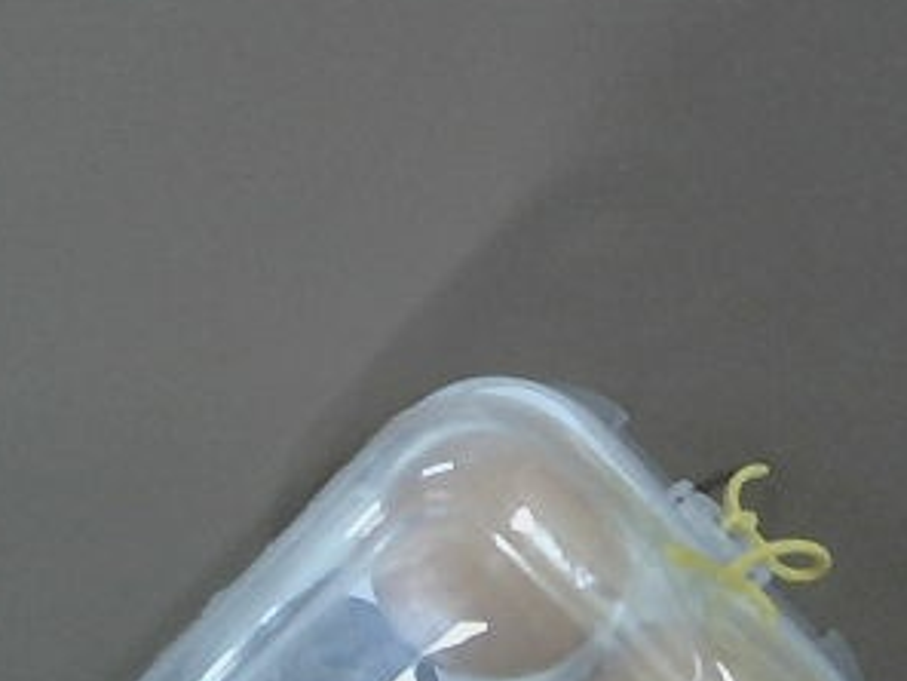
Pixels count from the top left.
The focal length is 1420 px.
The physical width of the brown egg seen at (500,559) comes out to 3.8cm.
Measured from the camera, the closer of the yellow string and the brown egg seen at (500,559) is the brown egg.
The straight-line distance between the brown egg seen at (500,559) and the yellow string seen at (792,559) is 7.0cm.
